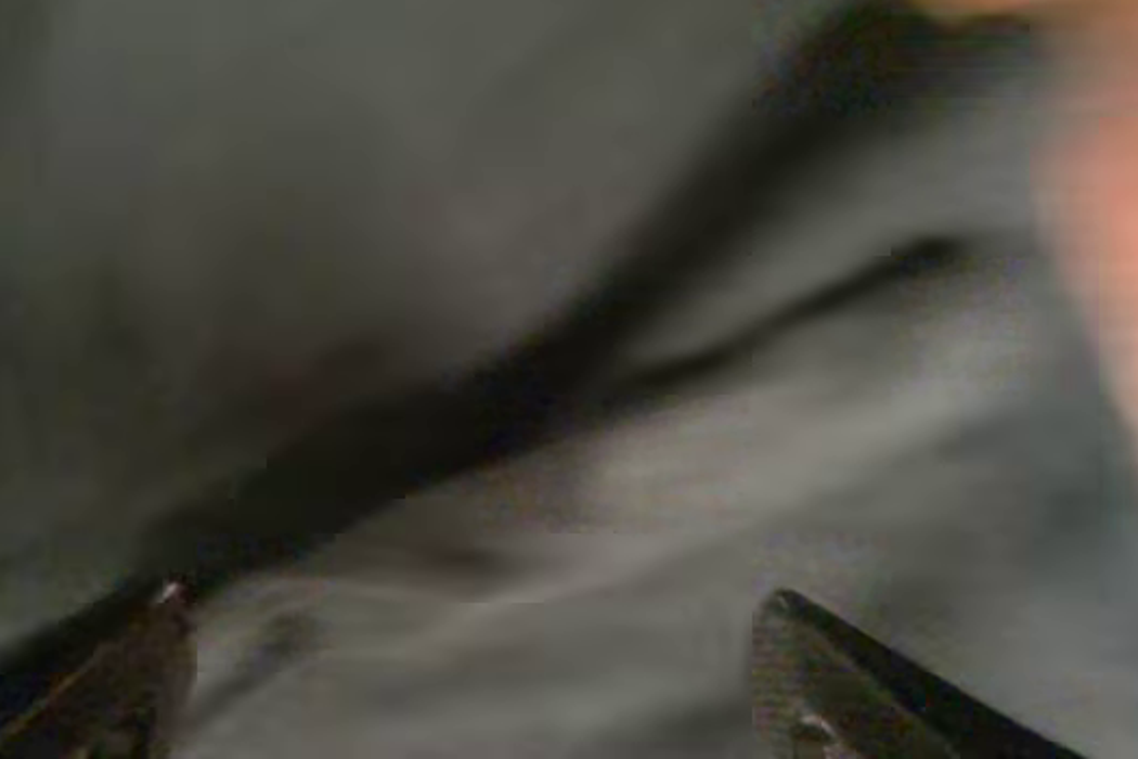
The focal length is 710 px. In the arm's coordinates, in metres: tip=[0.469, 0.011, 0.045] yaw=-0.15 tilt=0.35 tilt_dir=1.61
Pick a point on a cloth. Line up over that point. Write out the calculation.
Cloth: at (183, 209)
Going straight down, the gripper lands at: (485, 516)
Offset right in the image ≈ -0.063 m
Offset up in the image ≈ 0.062 m
Image right, in the arm's axes = (cos(yaw), sin(yaw)) = (cos(-0.15), sin(-0.15)) = (0.989, -0.149)
Image up, in the arm's axes = (-sin(yaw), cos(yaw)) = (0.149, 0.989)
Move = offset right × image right + offset up × image up = -0.063 × (0.989, -0.149) + 0.062 × (0.149, 0.989) = (-0.053, 0.071) m
Target = tip + move = (0.469, 0.011) + (-0.053, 0.071) = (0.416, 0.082) m
Length of the move = √((-0.053)² + 0.071²) = 0.089 m
Lined up before the move (within 0.02 m)? 0.089 ≥ 0.02, so no
